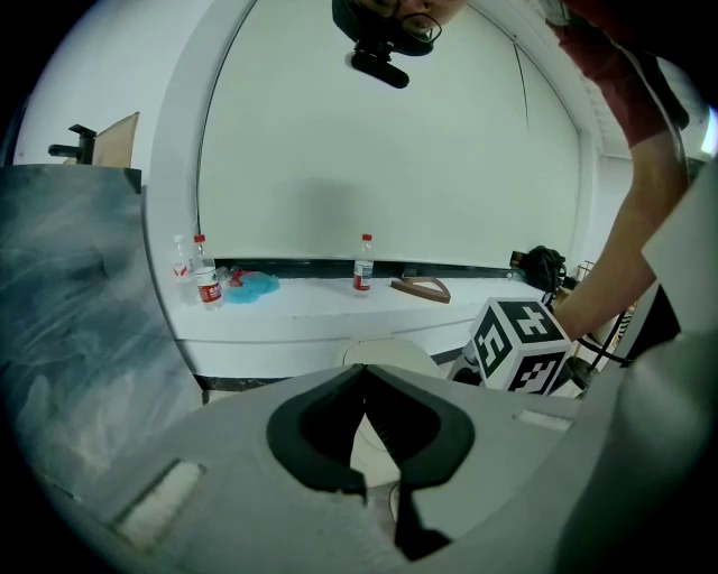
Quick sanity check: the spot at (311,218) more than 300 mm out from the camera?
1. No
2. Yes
2
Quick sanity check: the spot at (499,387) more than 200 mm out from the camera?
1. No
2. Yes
1
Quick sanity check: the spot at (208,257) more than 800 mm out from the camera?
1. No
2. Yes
1
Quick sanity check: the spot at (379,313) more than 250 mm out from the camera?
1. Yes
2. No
1
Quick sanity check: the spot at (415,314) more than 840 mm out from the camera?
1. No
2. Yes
1
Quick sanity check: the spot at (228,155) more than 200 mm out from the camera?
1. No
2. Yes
2
